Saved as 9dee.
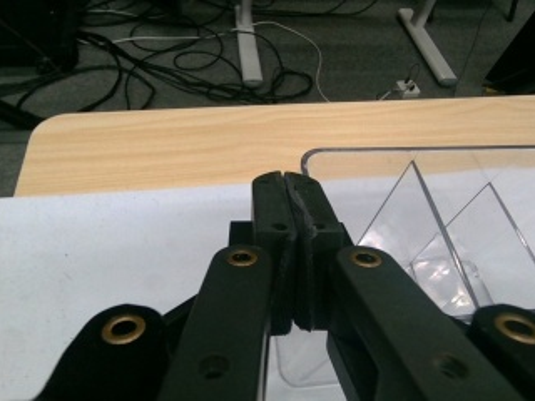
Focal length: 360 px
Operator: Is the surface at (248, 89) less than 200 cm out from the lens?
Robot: Yes.
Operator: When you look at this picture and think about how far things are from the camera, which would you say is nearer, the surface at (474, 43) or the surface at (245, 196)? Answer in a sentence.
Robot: The surface at (245, 196) sits closer.
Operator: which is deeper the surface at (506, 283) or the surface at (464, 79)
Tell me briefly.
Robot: The surface at (464, 79), I'd say.
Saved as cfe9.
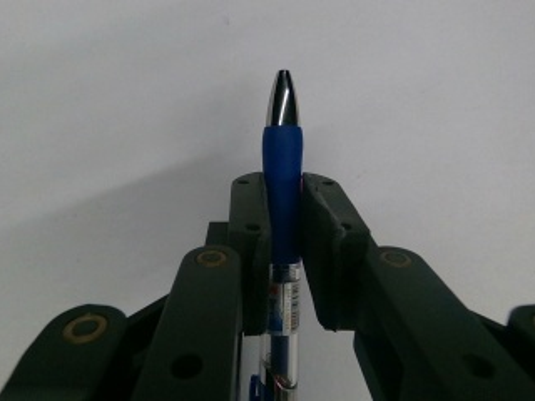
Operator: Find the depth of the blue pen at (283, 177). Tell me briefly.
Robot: Looks like 10.0 cm.
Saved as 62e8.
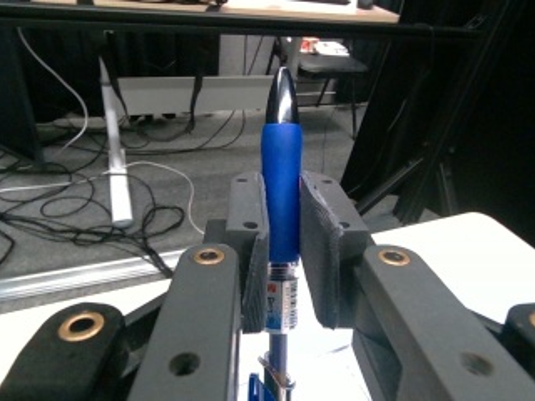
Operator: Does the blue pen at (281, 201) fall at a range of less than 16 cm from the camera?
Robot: Yes.
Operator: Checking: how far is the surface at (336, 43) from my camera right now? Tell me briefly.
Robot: Depth: 191.2 cm.
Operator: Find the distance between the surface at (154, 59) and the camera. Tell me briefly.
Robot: Roughly 162.4 cm.
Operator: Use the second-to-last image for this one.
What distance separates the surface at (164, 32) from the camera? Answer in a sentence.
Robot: Its depth is about 13.2 cm.
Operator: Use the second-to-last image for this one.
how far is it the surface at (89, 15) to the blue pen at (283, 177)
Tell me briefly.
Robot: About 9.5 cm.
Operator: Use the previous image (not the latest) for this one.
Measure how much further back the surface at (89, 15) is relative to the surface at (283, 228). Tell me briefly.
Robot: 2.7 cm more distance.
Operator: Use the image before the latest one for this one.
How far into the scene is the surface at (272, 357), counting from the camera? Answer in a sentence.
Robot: That's 10.0 cm.
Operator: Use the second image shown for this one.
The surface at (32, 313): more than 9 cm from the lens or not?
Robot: Yes.
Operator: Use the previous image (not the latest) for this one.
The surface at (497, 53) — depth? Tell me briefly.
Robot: 15.9 cm from the camera.
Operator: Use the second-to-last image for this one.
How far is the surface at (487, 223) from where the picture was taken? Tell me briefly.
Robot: About 15.5 cm from the camera.
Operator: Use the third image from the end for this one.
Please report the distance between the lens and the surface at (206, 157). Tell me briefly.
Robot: Close to 27.4 cm.
